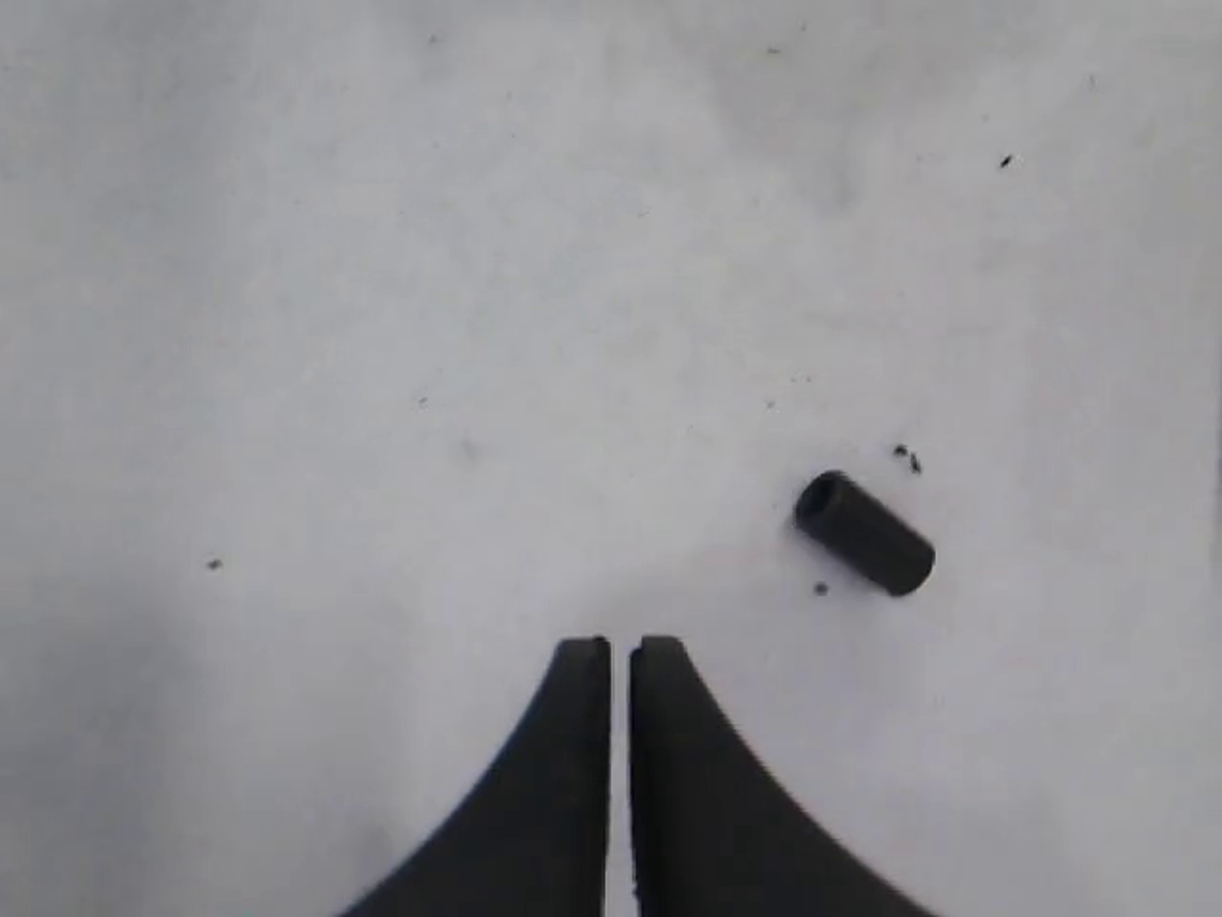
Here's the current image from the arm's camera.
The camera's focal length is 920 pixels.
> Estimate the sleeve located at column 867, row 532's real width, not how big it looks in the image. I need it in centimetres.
It's about 1.9 cm across.
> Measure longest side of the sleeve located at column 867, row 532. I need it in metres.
That's around 0.041 m.
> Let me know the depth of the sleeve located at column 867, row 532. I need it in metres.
It's about 0.250 m away.
